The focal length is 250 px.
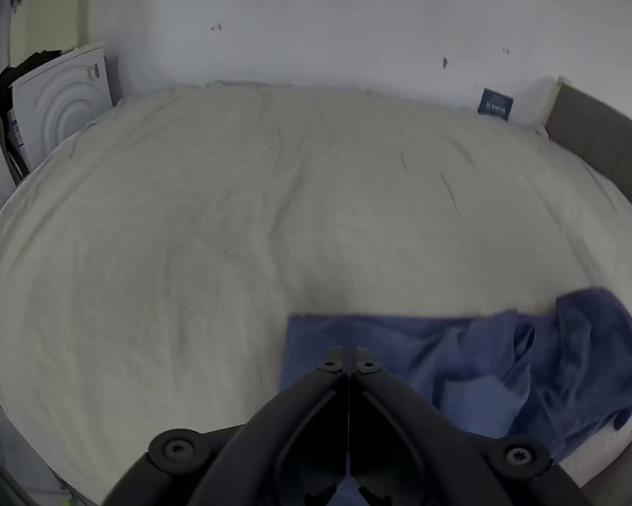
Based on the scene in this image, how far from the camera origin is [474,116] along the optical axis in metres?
0.733

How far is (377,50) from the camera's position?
2.467 ft

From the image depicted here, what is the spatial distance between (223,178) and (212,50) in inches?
37.63

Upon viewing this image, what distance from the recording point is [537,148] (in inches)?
21.70

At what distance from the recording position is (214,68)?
2.810 feet

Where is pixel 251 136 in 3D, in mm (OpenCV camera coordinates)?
(-125, -213, 422)

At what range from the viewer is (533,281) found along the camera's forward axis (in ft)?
0.745

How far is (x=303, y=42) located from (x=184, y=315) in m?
1.051

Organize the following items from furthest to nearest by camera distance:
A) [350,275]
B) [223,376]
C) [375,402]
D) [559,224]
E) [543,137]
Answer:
[543,137], [559,224], [350,275], [223,376], [375,402]

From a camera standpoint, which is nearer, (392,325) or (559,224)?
(392,325)

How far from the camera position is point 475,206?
0.314 metres

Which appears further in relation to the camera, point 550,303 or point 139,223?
point 139,223

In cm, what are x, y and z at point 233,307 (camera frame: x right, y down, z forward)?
(-7.2, 4.8, 20.8)

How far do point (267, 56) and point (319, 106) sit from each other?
54.2cm

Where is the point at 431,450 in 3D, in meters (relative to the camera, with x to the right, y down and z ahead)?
(0.026, 0.049, 0.044)

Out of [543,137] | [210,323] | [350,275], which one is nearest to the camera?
[210,323]

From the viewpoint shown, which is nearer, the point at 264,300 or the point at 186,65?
the point at 264,300

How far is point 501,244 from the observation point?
10.46 inches

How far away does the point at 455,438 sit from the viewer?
0.046 metres

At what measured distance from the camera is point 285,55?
80.8cm

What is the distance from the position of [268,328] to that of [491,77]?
1264 millimetres

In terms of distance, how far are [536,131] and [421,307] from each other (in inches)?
48.57

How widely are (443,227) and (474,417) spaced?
0.730 ft
